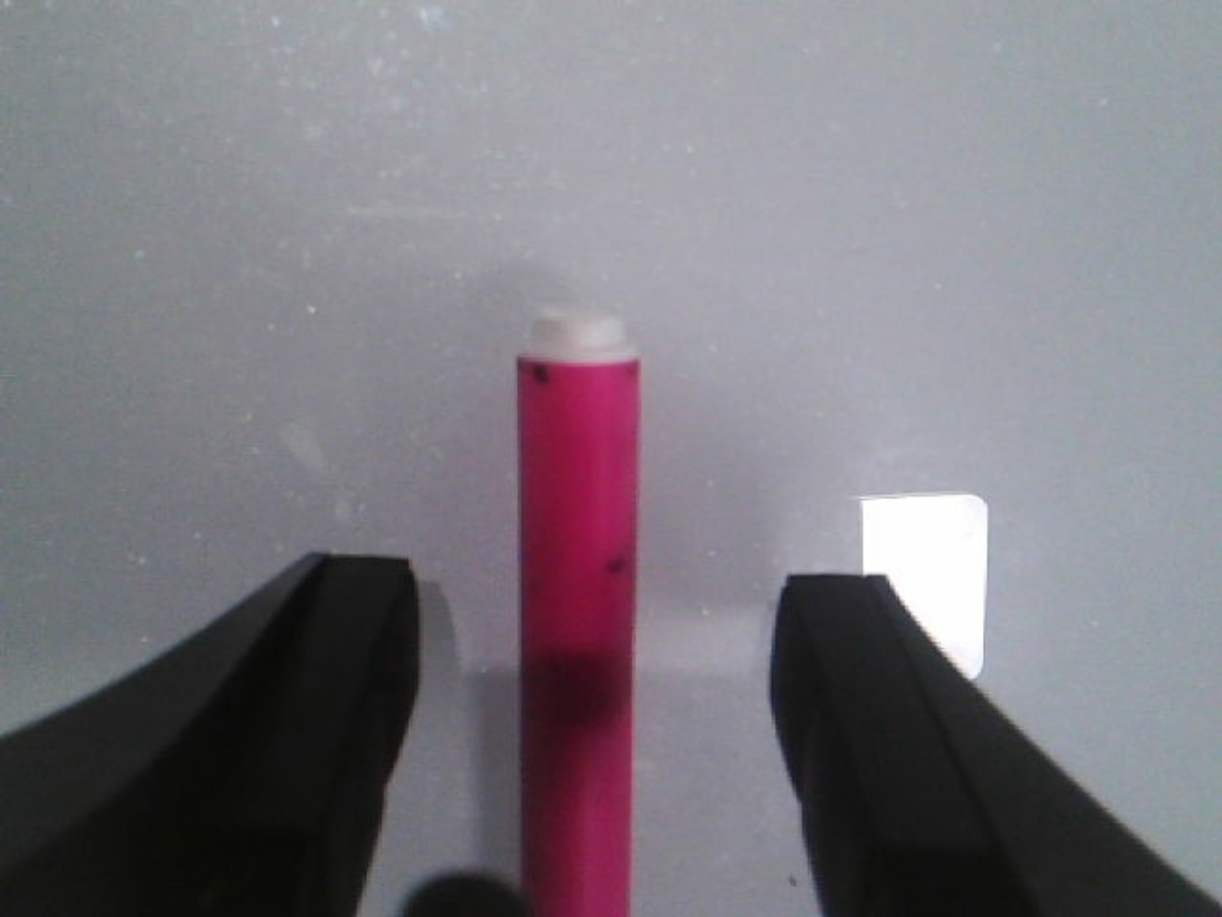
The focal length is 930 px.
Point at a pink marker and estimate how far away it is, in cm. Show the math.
Location: (579, 371)
Edges: (522, 615), (632, 615)
Size in the image = 632 - 522 = 110 px
Real size ≈ 1.4 cm
Depth = focal length · real size / size in the image = 930 · 1.4 / 110 = 11.8 cm
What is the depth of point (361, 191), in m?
0.120
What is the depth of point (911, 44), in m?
0.125
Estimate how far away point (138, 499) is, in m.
0.123
